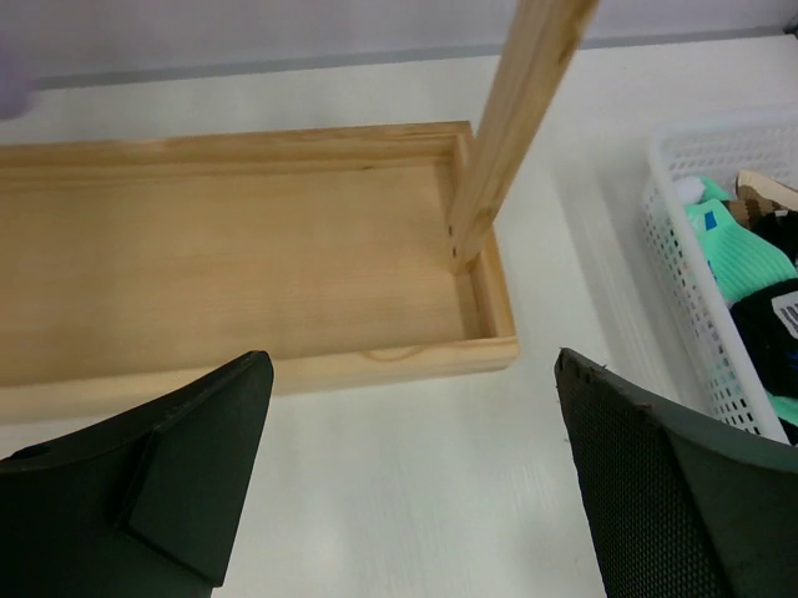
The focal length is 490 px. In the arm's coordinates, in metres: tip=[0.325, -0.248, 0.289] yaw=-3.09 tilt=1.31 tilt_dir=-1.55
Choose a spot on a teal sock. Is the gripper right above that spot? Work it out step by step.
Teal sock: pixel (746, 264)
Where the gripper would land: (378, 463)
Gap right in the picture ~ 0.303 m
Gap up in the picture ~ 0.154 m
Picture right, in the arm's axes = (cos(yaw), sin(yaw)) = (cos(-3.09), sin(-3.09)) = (-0.999, -0.052)
Picture up, in the arm's axes = (-sin(yaw), cos(yaw)) = (0.052, -0.999)
Move = gap right * picture right + gap up * picture up = 0.303 * (-0.999, -0.052) + 0.154 * (0.052, -0.999) = (-0.295, -0.170) m
New position = tip + move = (0.325, -0.248) + (-0.295, -0.170) = (0.030, -0.418) m
Distance to move = sqrt((-0.295)**2 + (-0.170)**2) = 0.340 m
Lined up (within 0.02 m)? 0.340 >= 0.02, so no
